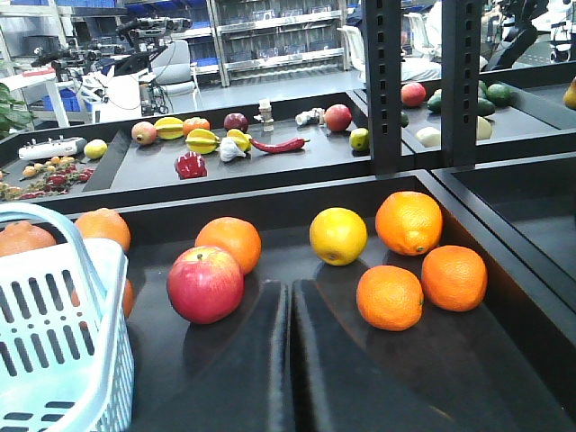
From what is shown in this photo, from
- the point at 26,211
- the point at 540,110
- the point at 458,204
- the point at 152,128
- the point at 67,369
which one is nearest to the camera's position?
the point at 26,211

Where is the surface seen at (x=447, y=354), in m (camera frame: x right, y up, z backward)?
(0.169, -0.157, -0.469)

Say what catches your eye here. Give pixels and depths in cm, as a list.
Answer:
- tabletop (433,378): 44.2 cm
- apple (204,283): 52.9 cm
- basket (55,315): 48.4 cm

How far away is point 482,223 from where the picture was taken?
596 millimetres

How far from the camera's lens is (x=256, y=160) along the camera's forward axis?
117.7 cm

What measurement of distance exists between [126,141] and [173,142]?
16.2cm

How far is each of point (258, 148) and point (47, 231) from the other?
0.60 m

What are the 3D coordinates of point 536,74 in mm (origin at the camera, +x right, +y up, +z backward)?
(820, 424, -1466)

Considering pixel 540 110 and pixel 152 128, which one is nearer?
pixel 540 110

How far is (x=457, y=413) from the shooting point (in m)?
0.40

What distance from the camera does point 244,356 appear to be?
79 mm

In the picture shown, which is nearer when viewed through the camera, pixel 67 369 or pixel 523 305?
pixel 523 305

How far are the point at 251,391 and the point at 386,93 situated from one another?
728 mm

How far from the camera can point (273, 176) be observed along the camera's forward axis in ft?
2.88

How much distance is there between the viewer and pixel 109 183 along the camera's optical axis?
44.56 inches

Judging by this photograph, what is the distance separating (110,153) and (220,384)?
51.61 inches

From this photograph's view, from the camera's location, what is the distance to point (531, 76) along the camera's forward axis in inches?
57.81

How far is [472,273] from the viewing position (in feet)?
1.63
